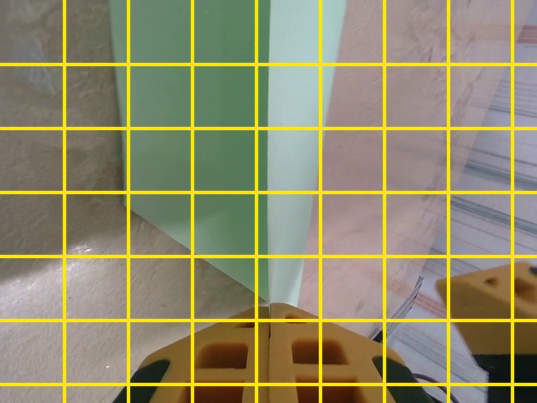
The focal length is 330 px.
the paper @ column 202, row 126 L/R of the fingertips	left
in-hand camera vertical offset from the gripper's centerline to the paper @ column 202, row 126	up: 2 inches
